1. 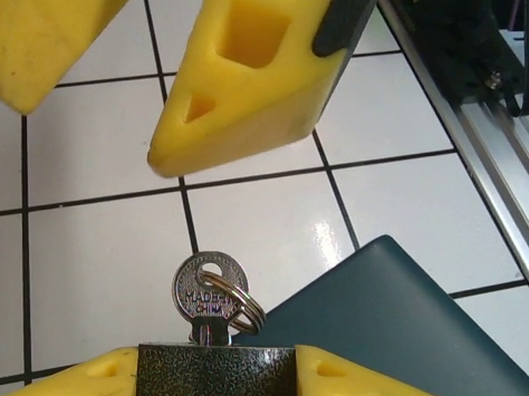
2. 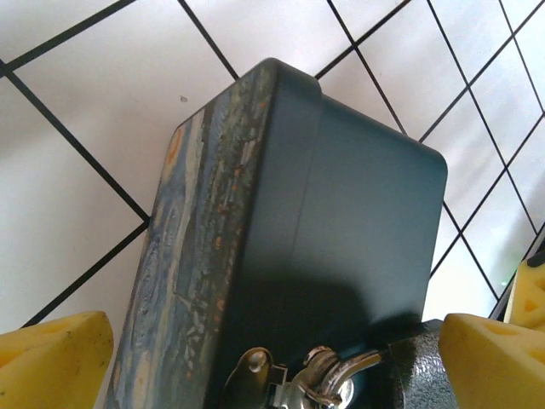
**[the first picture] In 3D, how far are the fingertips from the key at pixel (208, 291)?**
18 millimetres

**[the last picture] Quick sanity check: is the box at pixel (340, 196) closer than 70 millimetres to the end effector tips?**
yes

